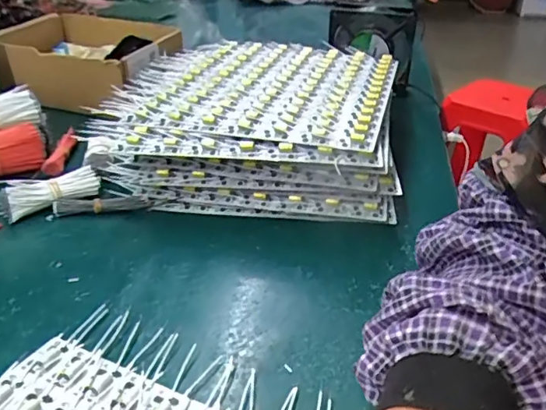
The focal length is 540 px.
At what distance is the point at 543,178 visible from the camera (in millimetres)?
309

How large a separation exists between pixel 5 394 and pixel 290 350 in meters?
0.176

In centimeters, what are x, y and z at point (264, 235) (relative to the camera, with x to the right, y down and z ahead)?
(-0.8, 2.8, 48.5)

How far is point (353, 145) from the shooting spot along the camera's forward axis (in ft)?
1.528

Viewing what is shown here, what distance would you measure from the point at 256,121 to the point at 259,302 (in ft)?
0.599

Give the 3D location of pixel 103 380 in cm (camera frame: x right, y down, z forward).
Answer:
(-10.5, 10.9, 33.4)

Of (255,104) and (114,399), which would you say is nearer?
(114,399)

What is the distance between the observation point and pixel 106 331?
1.219ft

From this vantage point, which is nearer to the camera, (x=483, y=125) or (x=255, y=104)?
(x=255, y=104)

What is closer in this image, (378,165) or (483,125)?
(378,165)

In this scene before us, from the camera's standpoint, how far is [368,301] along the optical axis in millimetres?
405

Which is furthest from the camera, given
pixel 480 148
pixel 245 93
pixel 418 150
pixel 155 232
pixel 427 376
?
pixel 480 148

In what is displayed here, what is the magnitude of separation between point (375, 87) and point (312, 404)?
37.5 centimetres

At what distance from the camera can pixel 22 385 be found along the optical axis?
1.084 ft

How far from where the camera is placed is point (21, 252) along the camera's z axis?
0.464m

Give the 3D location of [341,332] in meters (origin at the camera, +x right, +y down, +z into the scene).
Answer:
(0.048, 0.089, 0.376)

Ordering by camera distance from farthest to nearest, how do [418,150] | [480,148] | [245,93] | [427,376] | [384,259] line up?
[480,148], [418,150], [245,93], [384,259], [427,376]

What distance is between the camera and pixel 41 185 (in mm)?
517

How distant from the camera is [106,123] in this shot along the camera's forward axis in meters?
0.541

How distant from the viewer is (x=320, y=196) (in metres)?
0.497

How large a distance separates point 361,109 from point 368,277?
0.187 meters

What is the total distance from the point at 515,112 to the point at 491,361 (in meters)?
1.552

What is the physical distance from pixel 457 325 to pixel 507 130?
1379mm
